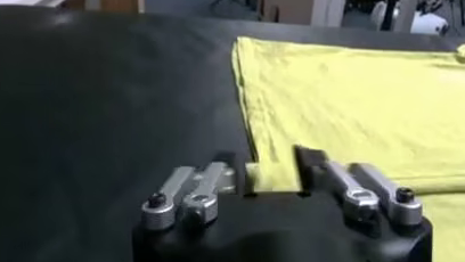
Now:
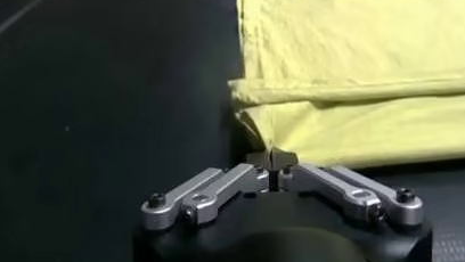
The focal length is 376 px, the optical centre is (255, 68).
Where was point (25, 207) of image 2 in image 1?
out of view
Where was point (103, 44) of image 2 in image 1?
out of view
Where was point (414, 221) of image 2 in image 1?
on the gripper
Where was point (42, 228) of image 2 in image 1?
out of view
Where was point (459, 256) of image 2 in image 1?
out of view
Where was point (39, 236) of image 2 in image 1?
out of view
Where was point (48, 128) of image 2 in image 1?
out of view
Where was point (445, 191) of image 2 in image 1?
out of view
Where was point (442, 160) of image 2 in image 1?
out of view
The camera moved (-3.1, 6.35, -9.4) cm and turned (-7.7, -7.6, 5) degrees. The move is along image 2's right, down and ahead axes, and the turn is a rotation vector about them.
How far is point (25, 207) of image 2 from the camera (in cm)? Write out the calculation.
Match in image 1: out of view, so can't triangulate
Depth by eye ≈ 21.9 cm
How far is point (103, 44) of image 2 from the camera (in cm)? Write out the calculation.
Match in image 1: out of view, so can't triangulate
Depth by eye ≈ 38.4 cm
